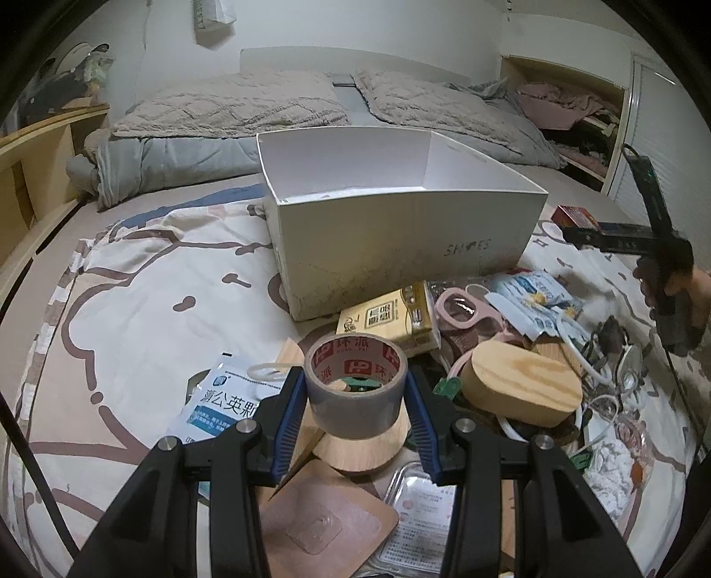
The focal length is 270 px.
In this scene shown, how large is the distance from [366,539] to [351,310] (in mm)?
163

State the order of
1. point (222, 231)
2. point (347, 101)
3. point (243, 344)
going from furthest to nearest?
point (347, 101) → point (222, 231) → point (243, 344)

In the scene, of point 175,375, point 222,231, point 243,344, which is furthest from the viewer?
point 222,231

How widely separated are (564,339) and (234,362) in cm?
25.0

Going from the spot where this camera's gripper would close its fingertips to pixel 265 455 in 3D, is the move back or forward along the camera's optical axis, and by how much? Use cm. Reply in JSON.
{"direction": "back", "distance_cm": 6.2}

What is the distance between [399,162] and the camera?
43.1cm

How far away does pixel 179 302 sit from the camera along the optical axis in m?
0.241

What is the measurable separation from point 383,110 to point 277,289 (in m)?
0.789

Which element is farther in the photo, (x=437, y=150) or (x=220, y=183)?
(x=220, y=183)

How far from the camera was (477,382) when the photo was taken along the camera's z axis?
146 mm

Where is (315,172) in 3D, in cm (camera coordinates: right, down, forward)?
(-5.9, -21.0, 39.6)

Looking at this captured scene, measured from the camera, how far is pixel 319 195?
417 mm

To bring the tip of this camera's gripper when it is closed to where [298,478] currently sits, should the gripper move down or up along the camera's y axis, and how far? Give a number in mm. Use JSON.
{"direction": "down", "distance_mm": 61}

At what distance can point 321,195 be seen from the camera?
418 mm

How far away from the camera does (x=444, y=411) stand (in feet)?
0.276

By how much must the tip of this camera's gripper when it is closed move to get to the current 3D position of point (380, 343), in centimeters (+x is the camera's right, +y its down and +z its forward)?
(1.3, -1.7, -0.4)

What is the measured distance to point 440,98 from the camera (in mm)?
762

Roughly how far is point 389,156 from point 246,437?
465 millimetres

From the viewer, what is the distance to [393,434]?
0.151m

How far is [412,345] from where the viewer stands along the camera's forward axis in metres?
0.173

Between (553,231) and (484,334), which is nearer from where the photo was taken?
(484,334)

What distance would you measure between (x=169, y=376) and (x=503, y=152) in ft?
3.914

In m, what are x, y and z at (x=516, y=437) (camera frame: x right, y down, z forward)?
(0.103, 0.084, 0.135)

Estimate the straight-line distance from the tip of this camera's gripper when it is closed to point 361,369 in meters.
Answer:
0.009

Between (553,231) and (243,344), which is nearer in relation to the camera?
(243,344)

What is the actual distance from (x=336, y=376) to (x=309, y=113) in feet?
2.425

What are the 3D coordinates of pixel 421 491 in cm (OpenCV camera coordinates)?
(4.2, 11.3, 13.3)
